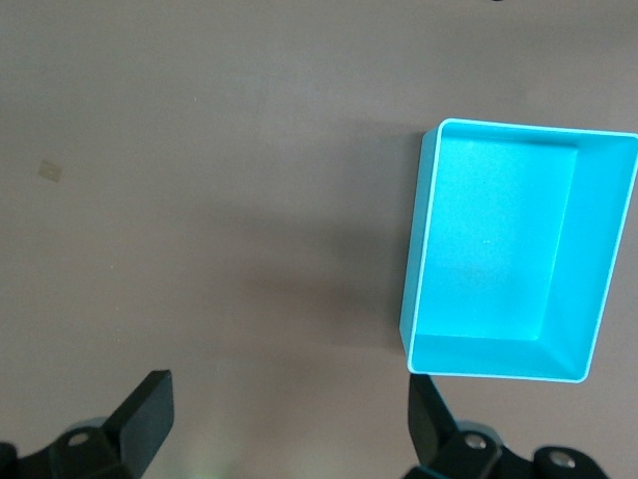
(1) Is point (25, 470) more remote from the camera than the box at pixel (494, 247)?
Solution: no
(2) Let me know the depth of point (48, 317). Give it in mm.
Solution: 600
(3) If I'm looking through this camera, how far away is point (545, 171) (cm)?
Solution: 55.7
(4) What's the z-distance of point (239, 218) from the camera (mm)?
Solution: 571
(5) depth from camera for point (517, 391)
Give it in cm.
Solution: 62.4
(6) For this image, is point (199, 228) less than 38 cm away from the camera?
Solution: no
